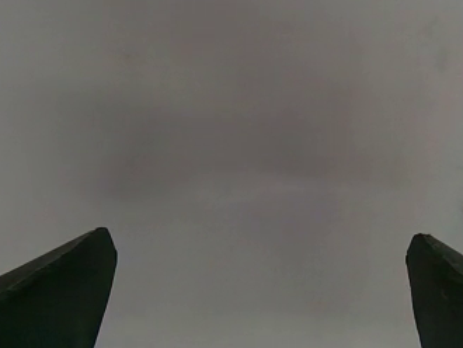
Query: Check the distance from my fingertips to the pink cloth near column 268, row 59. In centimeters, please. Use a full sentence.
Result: Measured at the fingertips, my distance to the pink cloth near column 268, row 59 is 7.1 centimeters.
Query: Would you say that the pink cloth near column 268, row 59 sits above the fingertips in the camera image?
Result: Yes.
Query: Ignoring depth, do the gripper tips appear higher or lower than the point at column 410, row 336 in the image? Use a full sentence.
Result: In the image, the gripper tips appear higher than the point at column 410, row 336.
